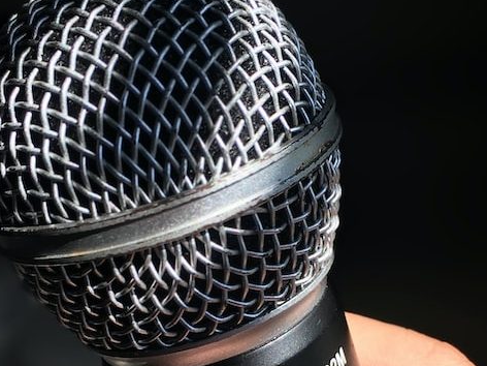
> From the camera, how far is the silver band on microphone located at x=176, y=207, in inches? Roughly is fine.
Approx. 9 inches
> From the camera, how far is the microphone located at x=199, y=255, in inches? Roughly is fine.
Approx. 9 inches
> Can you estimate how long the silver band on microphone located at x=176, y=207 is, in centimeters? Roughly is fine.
Approx. 5 centimeters
